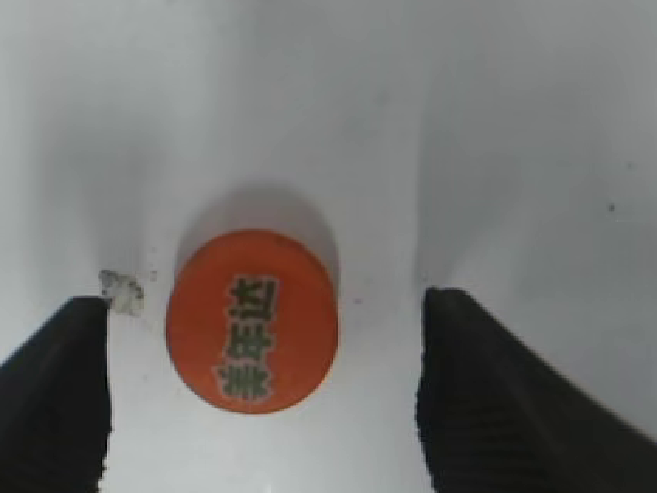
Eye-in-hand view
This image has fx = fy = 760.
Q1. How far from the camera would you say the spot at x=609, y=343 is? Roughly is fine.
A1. 14 cm

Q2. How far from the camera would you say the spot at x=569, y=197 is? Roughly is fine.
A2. 13 cm

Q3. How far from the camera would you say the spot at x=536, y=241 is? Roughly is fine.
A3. 13 cm

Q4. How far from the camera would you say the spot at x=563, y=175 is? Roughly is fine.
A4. 13 cm

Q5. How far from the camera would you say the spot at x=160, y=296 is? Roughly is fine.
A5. 13 cm

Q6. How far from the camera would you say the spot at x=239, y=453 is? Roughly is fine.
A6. 14 cm

